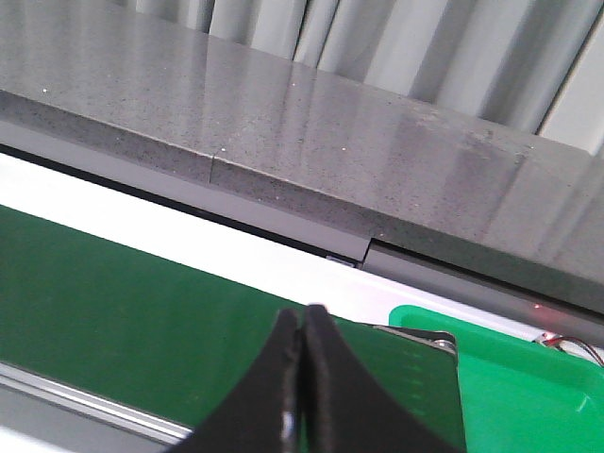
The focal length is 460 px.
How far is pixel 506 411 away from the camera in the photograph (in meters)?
0.47

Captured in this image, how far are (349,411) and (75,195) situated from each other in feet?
2.05

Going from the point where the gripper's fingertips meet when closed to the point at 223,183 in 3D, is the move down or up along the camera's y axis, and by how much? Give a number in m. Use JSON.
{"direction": "up", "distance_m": 0.074}

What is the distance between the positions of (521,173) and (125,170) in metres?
0.64

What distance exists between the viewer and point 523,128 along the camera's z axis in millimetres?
1032

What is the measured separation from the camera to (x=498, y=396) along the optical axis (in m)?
0.48

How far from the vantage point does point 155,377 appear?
330 mm

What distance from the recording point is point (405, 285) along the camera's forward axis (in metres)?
0.60

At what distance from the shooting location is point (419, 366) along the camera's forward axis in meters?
0.40

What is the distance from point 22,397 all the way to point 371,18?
3.130 ft

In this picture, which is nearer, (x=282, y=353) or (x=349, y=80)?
(x=282, y=353)

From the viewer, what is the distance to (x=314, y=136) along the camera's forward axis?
713 millimetres

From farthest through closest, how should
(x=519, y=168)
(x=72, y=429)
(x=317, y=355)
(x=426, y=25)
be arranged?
1. (x=426, y=25)
2. (x=519, y=168)
3. (x=72, y=429)
4. (x=317, y=355)

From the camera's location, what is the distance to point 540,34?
95.0 cm

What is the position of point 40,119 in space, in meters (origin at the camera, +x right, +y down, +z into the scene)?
(-0.348, -0.128, 0.611)

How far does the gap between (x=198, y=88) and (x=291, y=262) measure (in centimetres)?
36.5

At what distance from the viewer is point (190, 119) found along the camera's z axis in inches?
25.88

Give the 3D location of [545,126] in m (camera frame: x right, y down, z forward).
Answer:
(0.523, -0.196, 1.015)

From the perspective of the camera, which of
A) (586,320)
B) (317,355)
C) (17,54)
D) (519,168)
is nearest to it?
(317,355)

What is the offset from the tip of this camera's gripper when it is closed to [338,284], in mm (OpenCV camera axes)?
(40, 52, 454)

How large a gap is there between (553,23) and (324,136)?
57.4 cm

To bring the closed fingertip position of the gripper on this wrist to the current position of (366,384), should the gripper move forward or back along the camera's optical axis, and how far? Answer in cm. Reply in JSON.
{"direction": "back", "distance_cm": 3.9}

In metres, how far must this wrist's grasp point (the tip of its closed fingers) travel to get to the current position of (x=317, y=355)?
0.03

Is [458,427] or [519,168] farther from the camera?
[519,168]

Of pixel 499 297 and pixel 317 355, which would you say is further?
pixel 499 297

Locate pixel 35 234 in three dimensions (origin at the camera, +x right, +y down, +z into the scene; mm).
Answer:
(-244, 16, 421)

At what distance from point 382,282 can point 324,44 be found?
0.66 metres
